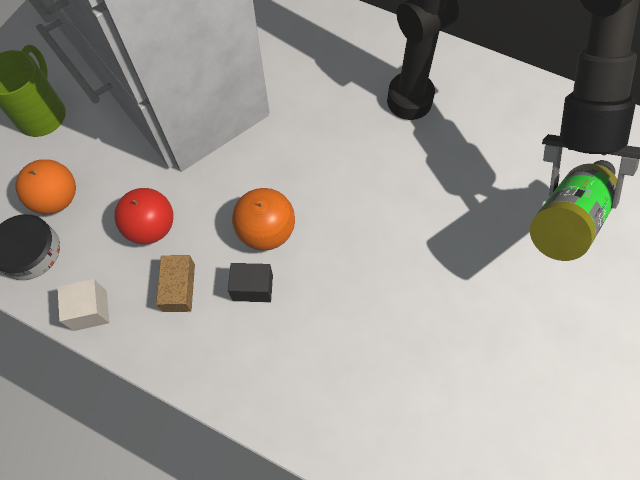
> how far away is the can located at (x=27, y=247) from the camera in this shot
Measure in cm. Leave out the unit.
78.2
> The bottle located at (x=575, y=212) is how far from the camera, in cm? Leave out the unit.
60.5
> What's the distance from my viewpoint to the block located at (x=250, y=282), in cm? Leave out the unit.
74.9
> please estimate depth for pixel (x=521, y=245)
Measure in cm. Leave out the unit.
81.2
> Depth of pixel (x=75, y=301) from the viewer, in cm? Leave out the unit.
74.1
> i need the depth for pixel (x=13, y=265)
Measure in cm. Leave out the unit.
77.2
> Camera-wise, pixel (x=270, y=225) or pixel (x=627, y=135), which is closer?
pixel (x=627, y=135)
